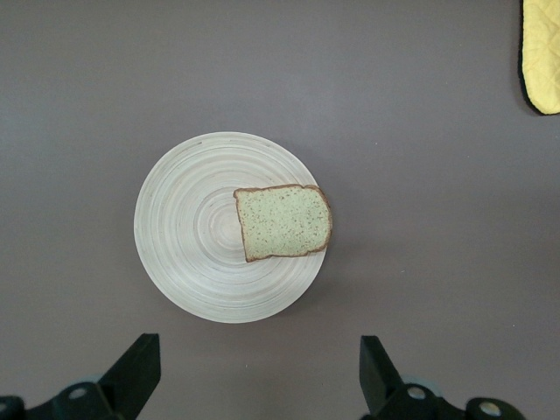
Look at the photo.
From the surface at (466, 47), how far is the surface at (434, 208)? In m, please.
0.247
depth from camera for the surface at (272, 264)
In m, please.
0.544
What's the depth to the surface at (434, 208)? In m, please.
0.538
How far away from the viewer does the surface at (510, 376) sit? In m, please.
0.572
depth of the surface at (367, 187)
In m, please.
0.540
